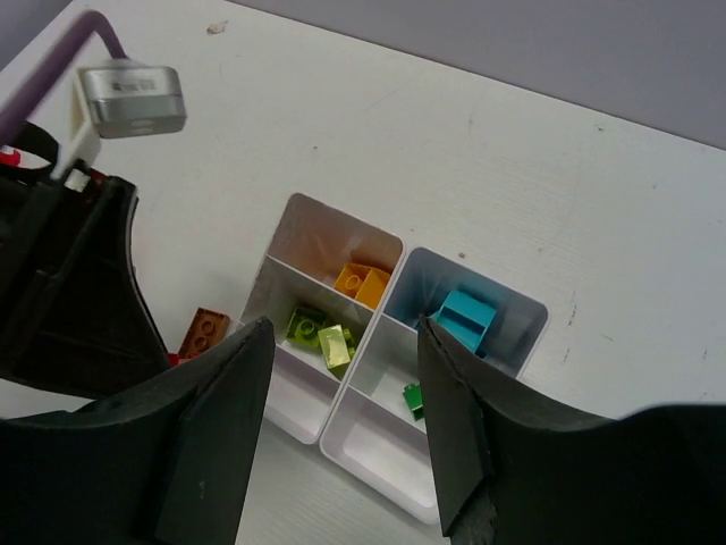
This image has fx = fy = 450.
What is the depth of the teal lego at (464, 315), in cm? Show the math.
Actual size: about 3.4 cm
Edges: (444, 299), (486, 332)
Size in the image = sqrt((486 - 444)^2 + (332 - 299)^2) = 53 px
Distance = focal length * actual size / size in the image = 450 * 3.4 / 53 = 28.9 cm
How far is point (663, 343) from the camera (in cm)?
37.2
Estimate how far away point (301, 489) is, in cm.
36.7
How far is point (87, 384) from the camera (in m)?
0.219
